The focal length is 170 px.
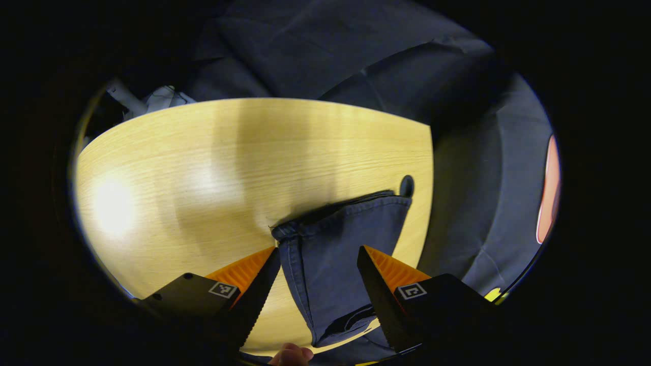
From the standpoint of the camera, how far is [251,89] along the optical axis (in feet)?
1.738

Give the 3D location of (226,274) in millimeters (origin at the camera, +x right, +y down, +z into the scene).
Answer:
(-68, 69, 82)

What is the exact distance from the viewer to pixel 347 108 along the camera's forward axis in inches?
8.01

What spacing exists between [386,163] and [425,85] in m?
0.349

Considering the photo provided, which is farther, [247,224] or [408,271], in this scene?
[247,224]

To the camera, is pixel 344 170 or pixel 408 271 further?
pixel 344 170

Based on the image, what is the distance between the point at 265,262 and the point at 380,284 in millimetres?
89

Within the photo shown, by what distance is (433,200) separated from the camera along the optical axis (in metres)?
0.397

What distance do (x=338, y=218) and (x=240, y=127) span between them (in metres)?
0.167

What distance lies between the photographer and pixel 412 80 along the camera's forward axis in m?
0.336

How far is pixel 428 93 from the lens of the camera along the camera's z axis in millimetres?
326

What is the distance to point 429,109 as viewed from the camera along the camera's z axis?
13.63 inches

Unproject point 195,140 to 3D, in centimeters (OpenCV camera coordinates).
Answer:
(-13.1, -5.3, 12.0)

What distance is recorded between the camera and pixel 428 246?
1.355 feet

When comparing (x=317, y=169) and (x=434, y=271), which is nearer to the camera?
(x=317, y=169)

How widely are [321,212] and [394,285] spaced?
0.135 meters

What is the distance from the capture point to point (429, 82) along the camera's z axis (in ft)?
0.986
